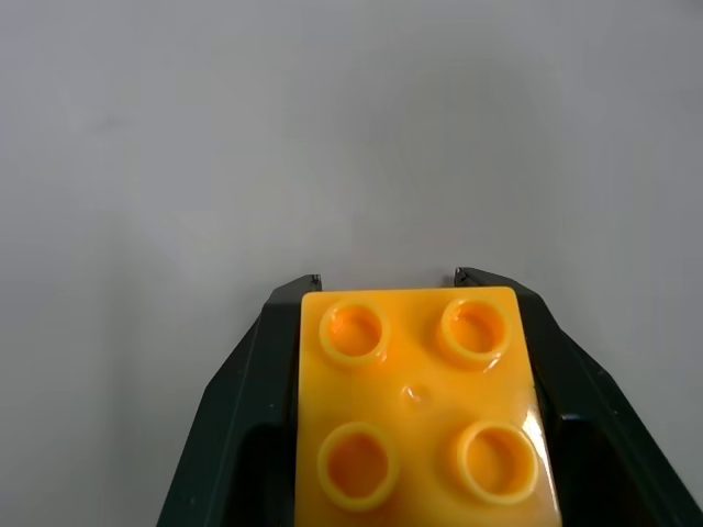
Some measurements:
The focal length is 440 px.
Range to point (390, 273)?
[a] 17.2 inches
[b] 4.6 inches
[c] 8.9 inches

[b]

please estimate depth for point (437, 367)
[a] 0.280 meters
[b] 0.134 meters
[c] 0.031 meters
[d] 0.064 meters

[d]

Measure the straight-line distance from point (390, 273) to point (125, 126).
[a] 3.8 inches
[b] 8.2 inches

[a]

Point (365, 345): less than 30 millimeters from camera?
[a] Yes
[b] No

[b]

